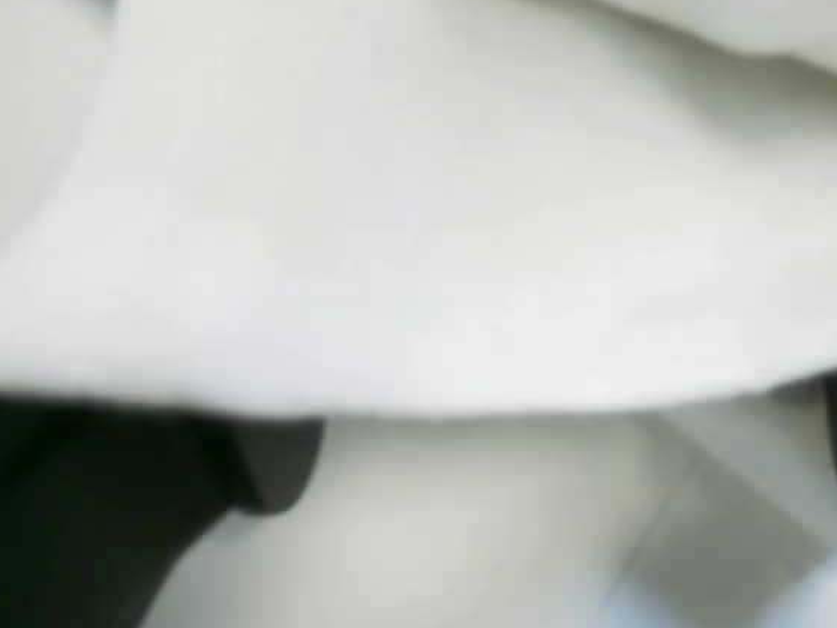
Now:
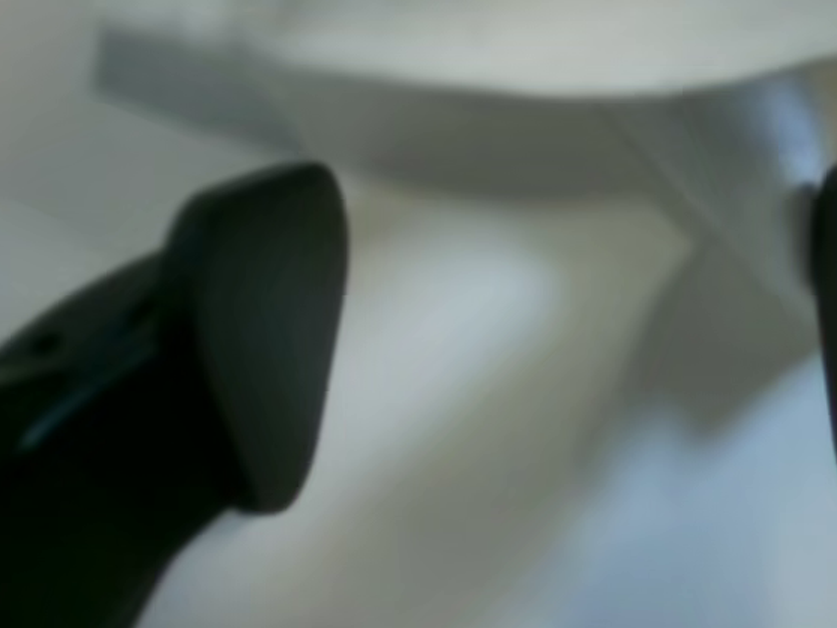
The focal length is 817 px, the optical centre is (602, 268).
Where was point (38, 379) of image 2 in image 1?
on the gripper
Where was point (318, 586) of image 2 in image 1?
out of view
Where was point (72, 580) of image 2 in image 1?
on the gripper
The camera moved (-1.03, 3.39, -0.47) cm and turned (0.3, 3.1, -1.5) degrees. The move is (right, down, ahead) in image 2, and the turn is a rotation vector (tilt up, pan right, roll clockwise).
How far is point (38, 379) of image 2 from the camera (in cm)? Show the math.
In image 1: it moves with the camera, so can't triangulate
Depth by eye ≈ 6.4 cm
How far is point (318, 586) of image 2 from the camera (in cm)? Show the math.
In image 1: out of view, so can't triangulate
Depth by eye ≈ 12.3 cm
